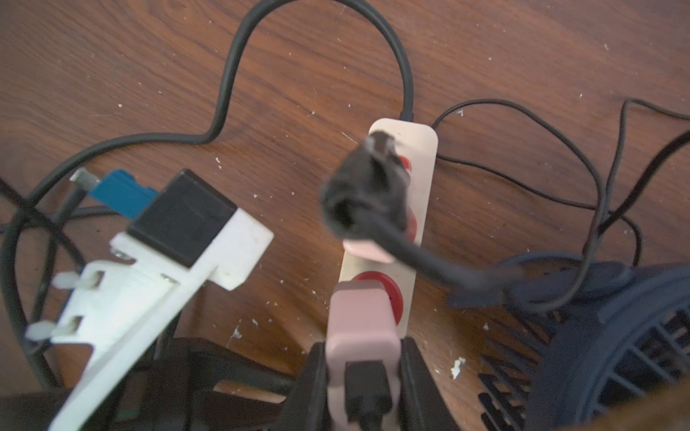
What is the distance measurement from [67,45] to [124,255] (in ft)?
0.90

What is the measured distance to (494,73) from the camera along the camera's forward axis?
185 millimetres

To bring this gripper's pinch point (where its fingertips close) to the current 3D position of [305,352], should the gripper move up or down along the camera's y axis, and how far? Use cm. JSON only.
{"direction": "down", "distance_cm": 3.9}

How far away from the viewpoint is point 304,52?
199 mm

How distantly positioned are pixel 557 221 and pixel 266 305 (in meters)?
0.21

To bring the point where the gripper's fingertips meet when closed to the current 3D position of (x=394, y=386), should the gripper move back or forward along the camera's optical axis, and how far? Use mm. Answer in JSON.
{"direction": "back", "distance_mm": 25}

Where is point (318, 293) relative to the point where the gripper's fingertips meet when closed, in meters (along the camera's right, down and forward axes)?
(-0.027, 0.001, 0.079)

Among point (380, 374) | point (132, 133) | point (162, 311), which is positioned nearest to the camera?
point (380, 374)

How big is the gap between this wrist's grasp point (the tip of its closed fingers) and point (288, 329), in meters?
0.10

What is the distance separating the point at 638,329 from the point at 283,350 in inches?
7.04

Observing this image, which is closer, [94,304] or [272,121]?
[94,304]

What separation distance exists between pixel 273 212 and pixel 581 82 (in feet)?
0.81

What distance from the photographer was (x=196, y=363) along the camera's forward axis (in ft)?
0.41

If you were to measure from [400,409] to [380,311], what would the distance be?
0.084ft

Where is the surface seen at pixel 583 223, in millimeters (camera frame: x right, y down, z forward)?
(157, 4, 166)

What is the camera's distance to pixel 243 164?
192 mm

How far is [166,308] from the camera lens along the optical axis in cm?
8.7

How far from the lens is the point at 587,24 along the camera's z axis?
0.18m

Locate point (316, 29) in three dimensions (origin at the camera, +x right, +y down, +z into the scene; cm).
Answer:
(-3.2, -14.5, 20.0)

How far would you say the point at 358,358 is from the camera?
0.07 metres

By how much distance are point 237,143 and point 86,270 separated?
0.13 metres

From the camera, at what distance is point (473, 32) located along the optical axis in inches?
7.47

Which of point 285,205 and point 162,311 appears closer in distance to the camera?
point 162,311

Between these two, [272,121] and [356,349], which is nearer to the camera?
[356,349]

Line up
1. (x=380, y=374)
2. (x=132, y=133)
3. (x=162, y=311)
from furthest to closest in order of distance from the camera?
(x=132, y=133) → (x=162, y=311) → (x=380, y=374)

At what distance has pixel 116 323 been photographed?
0.09 metres

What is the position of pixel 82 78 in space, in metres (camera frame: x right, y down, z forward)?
(-0.243, -0.115, 0.214)
